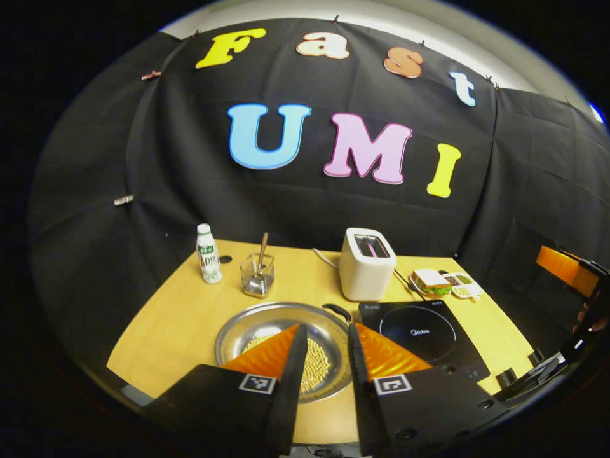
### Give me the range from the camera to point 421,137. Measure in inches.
Approx. 29.0 inches.

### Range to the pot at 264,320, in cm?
Approx. 42.0 centimeters.

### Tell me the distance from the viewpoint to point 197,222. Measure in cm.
Approx. 86.9 centimeters.

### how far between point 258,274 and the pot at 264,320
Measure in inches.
Approx. 5.8 inches.

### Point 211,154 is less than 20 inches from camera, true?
No.

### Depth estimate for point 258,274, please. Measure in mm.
Approx. 527 millimeters.

